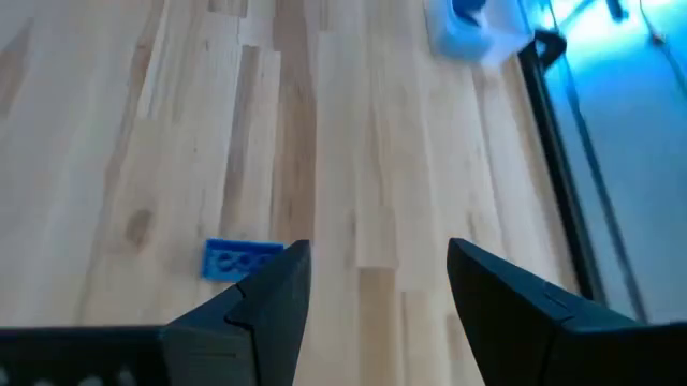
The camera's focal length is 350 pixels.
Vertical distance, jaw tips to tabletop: 23 cm
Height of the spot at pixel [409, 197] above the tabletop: 0 cm
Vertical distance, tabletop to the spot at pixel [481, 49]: 4 cm
